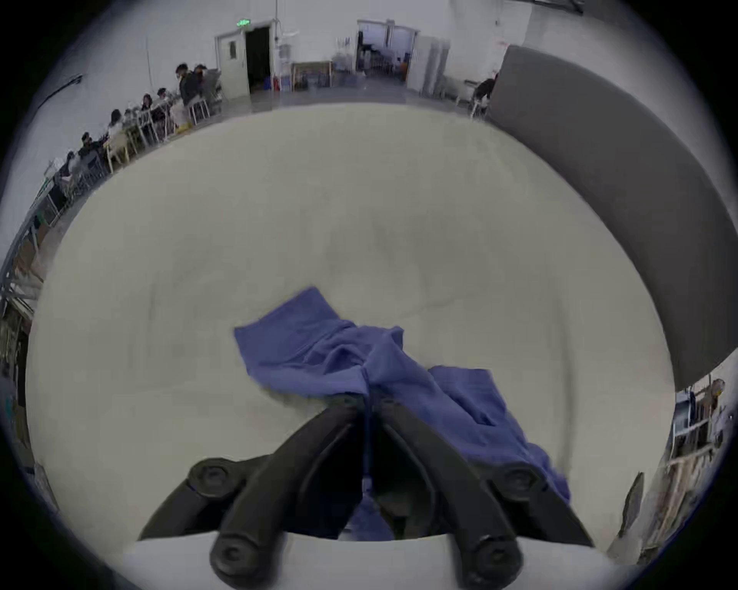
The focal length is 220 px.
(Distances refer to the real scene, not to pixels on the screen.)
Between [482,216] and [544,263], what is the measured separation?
115 mm

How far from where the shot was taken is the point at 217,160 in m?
0.315

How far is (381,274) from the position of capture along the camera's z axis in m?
0.205

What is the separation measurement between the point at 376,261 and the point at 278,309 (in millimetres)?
102

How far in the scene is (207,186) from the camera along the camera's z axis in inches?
10.38

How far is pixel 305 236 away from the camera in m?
0.219

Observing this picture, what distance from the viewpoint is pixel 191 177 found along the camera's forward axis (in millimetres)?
283

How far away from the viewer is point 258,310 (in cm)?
17.4

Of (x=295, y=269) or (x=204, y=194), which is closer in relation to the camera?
(x=295, y=269)

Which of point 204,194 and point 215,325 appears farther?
point 204,194

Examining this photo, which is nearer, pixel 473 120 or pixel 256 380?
pixel 256 380

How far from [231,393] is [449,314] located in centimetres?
20.1

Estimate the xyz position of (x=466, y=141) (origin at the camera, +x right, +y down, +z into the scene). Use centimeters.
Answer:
(27.1, -43.0, 46.7)

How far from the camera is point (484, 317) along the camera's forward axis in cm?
19.7

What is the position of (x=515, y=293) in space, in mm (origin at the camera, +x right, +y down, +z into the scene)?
(168, -3, 216)

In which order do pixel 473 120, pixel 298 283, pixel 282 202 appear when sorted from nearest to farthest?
1. pixel 298 283
2. pixel 282 202
3. pixel 473 120

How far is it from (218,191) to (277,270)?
0.676 ft

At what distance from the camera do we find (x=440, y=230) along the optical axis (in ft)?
0.806

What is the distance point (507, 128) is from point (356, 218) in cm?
103.0

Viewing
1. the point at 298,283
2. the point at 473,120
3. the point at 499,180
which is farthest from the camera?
the point at 473,120

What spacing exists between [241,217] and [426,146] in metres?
0.395

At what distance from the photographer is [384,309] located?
18.8 cm

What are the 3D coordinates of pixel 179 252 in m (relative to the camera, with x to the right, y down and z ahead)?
(-0.228, -0.052, 0.195)
